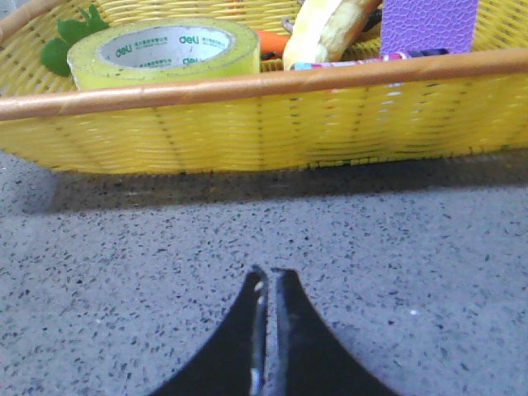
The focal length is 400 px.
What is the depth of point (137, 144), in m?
0.194
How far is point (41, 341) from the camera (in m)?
0.153
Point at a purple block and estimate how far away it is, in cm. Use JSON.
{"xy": [429, 25], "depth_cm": 27.6}
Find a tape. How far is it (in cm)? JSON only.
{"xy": [166, 51], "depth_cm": 28.4}
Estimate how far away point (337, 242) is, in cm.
18.8
